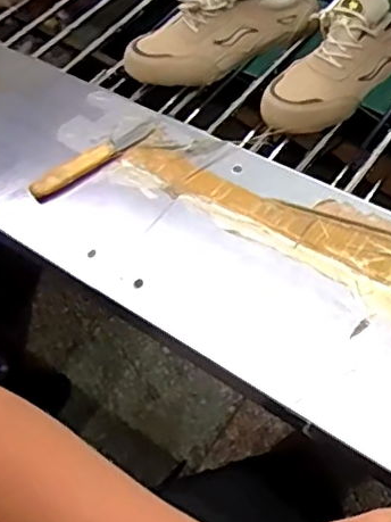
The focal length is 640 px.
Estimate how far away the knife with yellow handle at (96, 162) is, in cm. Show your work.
Endpoints: (31, 196), (152, 123)
Real span ~ 17.6 cm
Apparent span = sqrt((152 - 31)**2 + (196 - 123)**2) = 141 px
Distance = focal length * real span / apparent span = 640 * 17.6 / 141 = 79.9 cm
